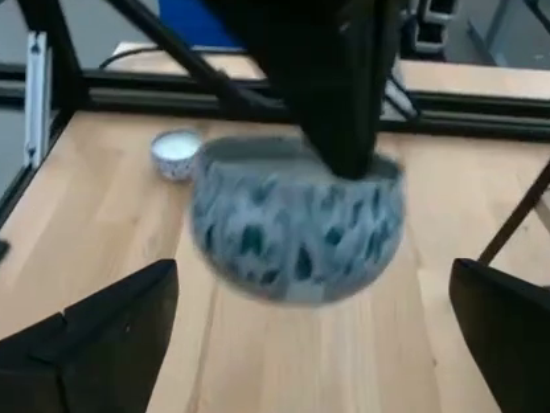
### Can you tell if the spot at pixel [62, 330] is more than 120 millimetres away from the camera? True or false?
False

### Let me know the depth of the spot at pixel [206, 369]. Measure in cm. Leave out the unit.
34.4

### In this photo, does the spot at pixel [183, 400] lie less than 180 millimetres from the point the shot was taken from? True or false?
False

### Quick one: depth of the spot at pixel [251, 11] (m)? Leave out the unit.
0.119

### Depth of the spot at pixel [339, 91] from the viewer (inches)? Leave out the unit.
4.9

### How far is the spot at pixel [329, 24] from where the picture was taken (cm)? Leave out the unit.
11.1

